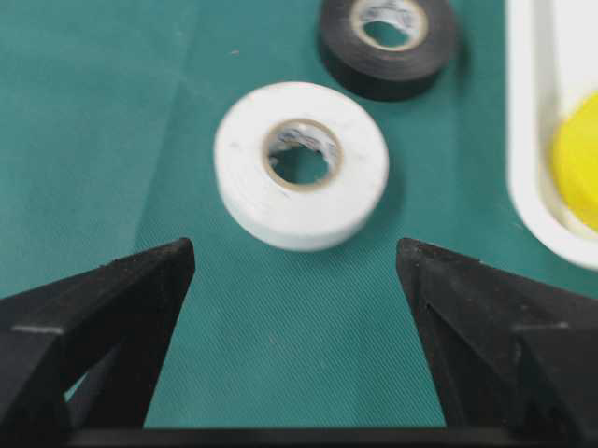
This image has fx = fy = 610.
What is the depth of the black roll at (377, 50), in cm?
30.0
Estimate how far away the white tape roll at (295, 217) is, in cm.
26.8
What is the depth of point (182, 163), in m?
0.280
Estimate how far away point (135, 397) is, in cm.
12.7
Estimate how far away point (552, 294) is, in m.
0.099
